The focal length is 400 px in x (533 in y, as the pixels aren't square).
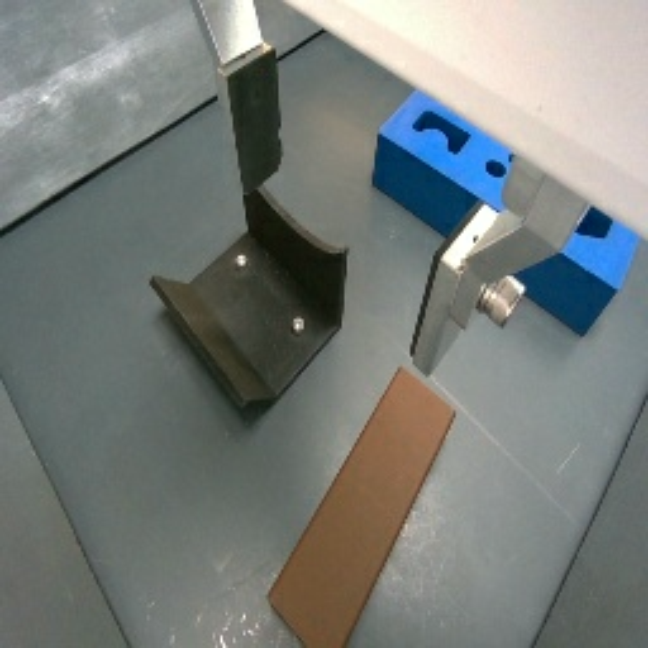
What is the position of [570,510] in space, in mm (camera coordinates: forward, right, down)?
(279, 181, 100)

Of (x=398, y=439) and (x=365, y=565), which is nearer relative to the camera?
(x=365, y=565)

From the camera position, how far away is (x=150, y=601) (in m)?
0.252

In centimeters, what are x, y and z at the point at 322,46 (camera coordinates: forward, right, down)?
(54.9, 0.9, -29.1)

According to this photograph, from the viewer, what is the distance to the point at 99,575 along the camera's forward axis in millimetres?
258

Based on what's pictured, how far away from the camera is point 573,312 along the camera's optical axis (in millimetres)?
337

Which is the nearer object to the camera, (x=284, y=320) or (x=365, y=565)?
(x=365, y=565)

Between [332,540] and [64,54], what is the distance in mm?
446

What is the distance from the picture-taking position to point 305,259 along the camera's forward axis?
32.5cm

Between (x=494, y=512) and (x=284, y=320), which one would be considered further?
(x=284, y=320)

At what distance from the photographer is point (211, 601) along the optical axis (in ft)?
0.827

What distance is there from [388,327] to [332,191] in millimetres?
140

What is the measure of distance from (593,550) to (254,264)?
0.993 ft

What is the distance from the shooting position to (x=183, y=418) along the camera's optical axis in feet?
1.005

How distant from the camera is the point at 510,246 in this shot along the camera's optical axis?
0.295 feet

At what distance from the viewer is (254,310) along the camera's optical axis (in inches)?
13.50

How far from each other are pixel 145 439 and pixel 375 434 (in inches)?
6.81

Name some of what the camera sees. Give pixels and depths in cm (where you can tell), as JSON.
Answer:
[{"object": "fixture", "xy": [254, 305], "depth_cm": 34.5}, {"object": "board", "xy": [494, 203]}]
